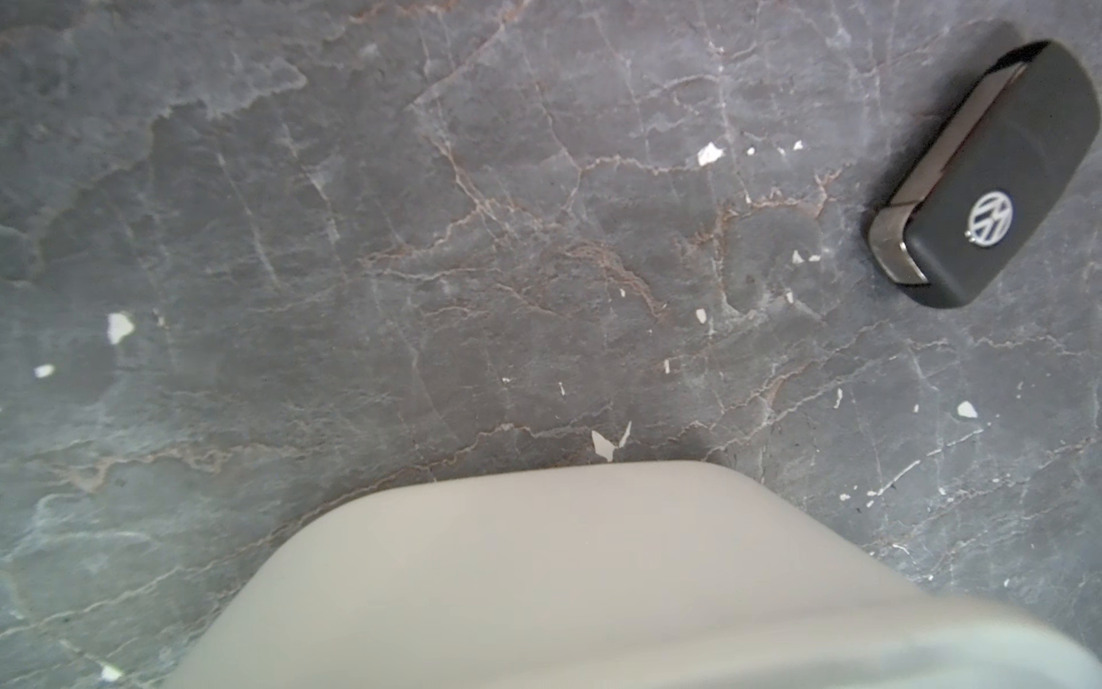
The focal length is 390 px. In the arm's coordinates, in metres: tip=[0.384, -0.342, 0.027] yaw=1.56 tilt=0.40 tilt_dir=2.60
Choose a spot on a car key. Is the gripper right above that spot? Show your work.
Car key: pixel (985, 185)
Going straight down, the gripper lands at: (544, 529)
Offset right in the picture ≈ 0.104 m
Offset up in the picture ≈ 0.082 m
Picture right, in the arm's axes = (cos(yaw), sin(yaw)) = (cos(1.56), sin(1.56)) = (0.011, 1.000)
Picture up, in the arm's axes = (-sin(yaw), cos(yaw)) = (-1.000, 0.011)
Move = offset right × picture right + offset up × picture up = 0.104 × (0.011, 1.000) + 0.082 × (-1.000, 0.011) = (-0.081, 0.105) m
New position = tip + move = (0.384, -0.342) + (-0.081, 0.105) = (0.303, -0.237) m
Length of the move = √((-0.081)² + 0.105²) = 0.133 m
Lined up (within 0.02 m)? 0.133 ≥ 0.02, so no
